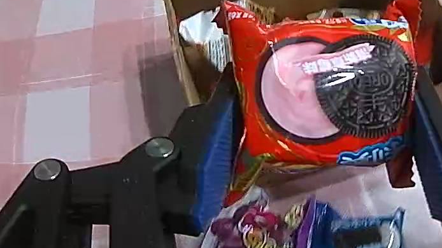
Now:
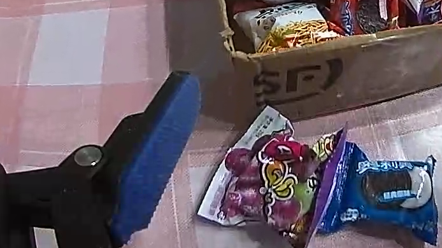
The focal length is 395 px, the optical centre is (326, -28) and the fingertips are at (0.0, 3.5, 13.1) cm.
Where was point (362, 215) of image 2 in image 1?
out of view
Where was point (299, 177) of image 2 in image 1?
[276, 241]
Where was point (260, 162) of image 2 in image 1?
[241, 231]
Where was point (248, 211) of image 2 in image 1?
out of view
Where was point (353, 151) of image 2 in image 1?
[325, 210]
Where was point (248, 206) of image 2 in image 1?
out of view
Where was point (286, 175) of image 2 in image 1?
[265, 240]
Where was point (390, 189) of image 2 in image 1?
[361, 244]
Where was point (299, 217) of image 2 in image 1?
out of view
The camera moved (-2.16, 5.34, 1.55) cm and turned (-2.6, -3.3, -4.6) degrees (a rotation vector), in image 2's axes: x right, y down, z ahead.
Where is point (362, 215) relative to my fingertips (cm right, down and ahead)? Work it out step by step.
Same point in image 1: out of view, so can't triangulate
Estimated depth ≈ 26.1 cm
Right of the camera ≈ 2.7 cm
Down from the camera ≈ 18.8 cm
From the fingertips = (right, down, depth) − fingertips = (2.7, 18.8, 26.1) − (0.0, 3.5, 13.1) = (2.7, 15.3, 13.0) cm
Between the fingers? no
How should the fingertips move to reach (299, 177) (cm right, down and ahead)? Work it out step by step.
Same point in image 1: (276, 241)
Lens distortion: too large to triangulate
Estimated depth ≈ 25.4 cm
Right of the camera ≈ -2.0 cm
Down from the camera ≈ 14.7 cm
From the fingertips = (right, down, depth) − fingertips = (-2.0, 14.7, 25.4) − (0.0, 3.5, 13.1) = (-2.0, 11.2, 12.3) cm
Between the fingers? no
